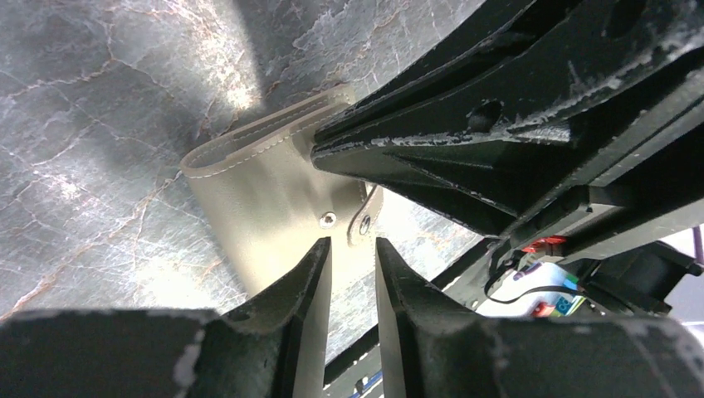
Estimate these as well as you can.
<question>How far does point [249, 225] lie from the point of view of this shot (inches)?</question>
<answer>5.9 in</answer>
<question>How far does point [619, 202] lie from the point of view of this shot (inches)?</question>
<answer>3.5 in</answer>
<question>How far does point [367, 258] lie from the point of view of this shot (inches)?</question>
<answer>9.1 in</answer>
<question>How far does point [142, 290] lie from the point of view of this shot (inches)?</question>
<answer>6.1 in</answer>
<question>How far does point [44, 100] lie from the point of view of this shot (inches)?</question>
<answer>4.0 in</answer>
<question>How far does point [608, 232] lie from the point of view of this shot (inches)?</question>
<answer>3.9 in</answer>
